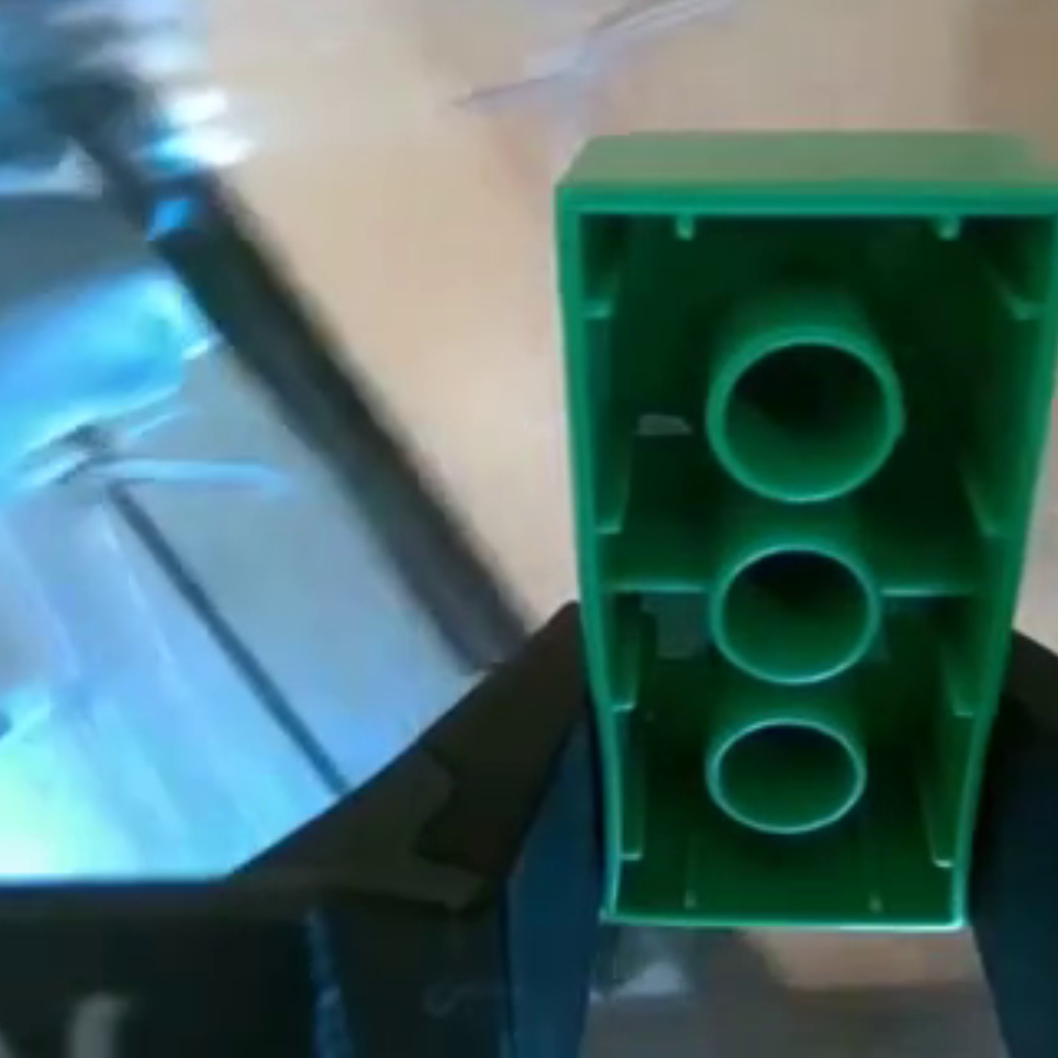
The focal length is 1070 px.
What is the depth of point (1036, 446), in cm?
7.0
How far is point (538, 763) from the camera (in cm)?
6.9
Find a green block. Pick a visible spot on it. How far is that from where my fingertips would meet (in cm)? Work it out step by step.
Where the fingertips would meet: pixel (781, 639), depth: about 10.9 cm
Green block: pixel (805, 532), depth: about 7.6 cm
Forward = object depth - fingertip depth = 7.6 - 10.9 = -3.3 cm
Right of the fingertips: about -0.1 cm
Down from the fingertips: about -1.3 cm
Straight-line distance = sqrt(forward^2 + right^2 + down^2) = sqrt((-3.3)^2 + (-0.1)^2 + (-1.3)^2) = 3.5 cm
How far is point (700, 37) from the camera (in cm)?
16.5
